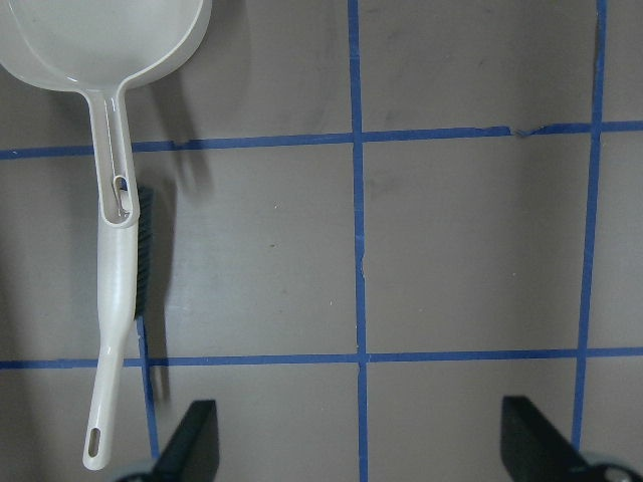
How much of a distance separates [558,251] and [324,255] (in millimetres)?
244

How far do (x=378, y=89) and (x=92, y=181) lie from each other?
0.312 metres

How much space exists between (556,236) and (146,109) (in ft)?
1.448

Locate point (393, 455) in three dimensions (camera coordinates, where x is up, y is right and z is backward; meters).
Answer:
(-0.244, 0.081, -0.534)

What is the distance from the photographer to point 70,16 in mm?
462

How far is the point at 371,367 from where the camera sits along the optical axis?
1.693 feet

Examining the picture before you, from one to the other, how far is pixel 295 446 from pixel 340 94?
1.286 feet

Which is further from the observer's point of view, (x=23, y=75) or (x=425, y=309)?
(x=425, y=309)

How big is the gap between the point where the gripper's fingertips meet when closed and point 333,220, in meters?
0.338

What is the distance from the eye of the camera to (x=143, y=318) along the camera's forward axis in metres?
0.516

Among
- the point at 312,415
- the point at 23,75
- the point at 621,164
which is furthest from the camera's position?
the point at 312,415

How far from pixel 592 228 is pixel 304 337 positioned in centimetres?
32.2

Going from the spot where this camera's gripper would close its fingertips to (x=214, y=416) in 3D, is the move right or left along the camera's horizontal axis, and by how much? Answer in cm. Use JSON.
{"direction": "left", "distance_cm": 4.6}

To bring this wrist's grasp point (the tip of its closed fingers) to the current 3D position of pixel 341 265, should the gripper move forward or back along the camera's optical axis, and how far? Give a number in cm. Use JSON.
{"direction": "forward", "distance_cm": 33.6}

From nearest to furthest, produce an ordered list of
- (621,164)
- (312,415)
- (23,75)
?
(23,75), (621,164), (312,415)

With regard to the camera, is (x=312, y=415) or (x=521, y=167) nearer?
(x=521, y=167)

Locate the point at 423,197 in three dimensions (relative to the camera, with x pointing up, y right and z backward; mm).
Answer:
(46, 103, -479)

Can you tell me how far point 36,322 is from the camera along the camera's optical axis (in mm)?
523

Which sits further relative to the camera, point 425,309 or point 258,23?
point 425,309

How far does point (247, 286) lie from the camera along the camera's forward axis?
0.505 meters

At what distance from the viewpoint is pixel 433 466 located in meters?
0.534

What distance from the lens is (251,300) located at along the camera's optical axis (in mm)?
508

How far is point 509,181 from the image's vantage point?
47.3cm

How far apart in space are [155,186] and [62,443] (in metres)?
0.329

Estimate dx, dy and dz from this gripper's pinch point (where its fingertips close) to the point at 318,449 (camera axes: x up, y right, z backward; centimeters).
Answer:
(-18.0, -1.7, -37.6)

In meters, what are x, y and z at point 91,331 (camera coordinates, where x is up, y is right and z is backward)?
(-0.100, -0.259, -0.522)

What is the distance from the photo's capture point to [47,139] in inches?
19.17
